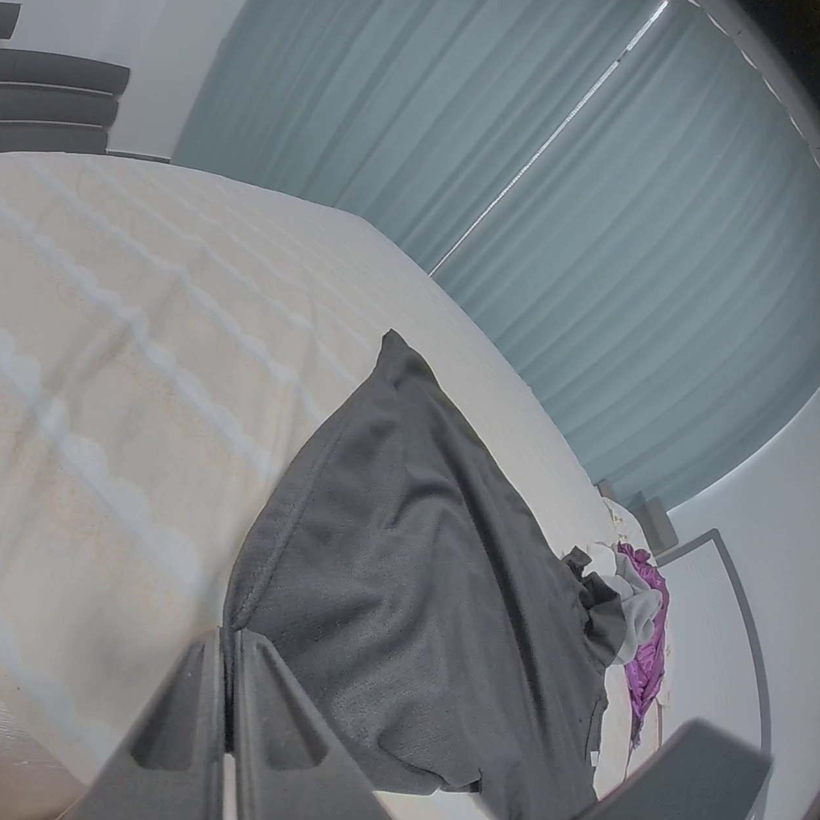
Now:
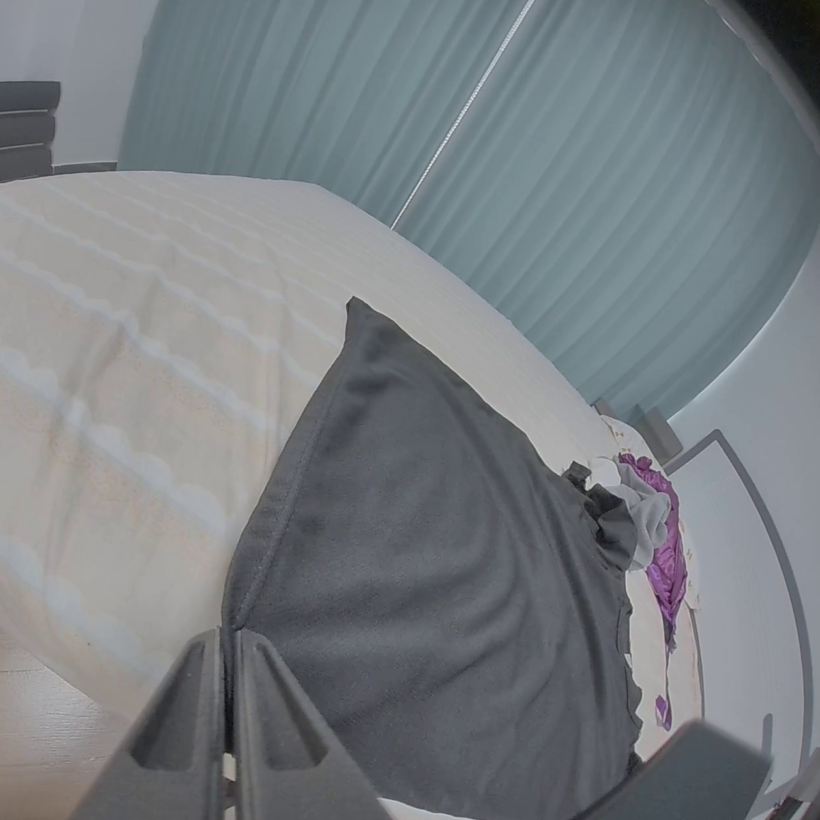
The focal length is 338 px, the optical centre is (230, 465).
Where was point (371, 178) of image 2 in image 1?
[418, 221]
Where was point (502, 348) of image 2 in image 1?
[521, 416]
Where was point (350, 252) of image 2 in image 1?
[386, 291]
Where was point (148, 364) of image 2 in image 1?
[149, 373]
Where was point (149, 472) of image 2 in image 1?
[123, 503]
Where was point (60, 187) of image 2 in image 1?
[102, 168]
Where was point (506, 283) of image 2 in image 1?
[532, 349]
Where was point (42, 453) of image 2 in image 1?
[4, 459]
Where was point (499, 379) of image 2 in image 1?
[515, 448]
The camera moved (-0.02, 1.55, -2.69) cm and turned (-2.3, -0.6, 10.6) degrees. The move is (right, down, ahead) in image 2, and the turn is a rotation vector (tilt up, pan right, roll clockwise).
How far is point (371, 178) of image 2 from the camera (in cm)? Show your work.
In image 1: (418, 221)
Lens distortion: too large to triangulate
Depth ≈ 112.9 cm
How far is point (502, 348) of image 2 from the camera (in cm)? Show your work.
In image 1: (521, 416)
Lens distortion: too large to triangulate
Depth ≈ 63.7 cm
